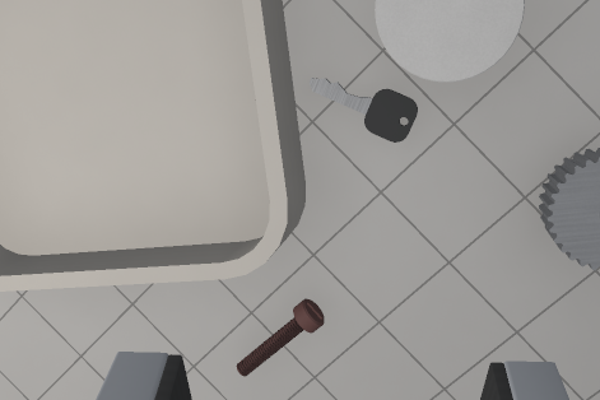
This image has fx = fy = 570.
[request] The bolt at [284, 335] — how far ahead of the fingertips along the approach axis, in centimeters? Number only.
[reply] 12.1
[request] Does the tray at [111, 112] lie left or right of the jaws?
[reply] left
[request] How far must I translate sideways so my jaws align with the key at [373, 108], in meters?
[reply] right: 0.013
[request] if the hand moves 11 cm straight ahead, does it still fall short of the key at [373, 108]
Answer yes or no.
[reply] Yes.
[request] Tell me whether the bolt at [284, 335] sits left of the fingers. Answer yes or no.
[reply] Yes.
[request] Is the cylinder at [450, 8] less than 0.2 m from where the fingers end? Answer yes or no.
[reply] Yes.
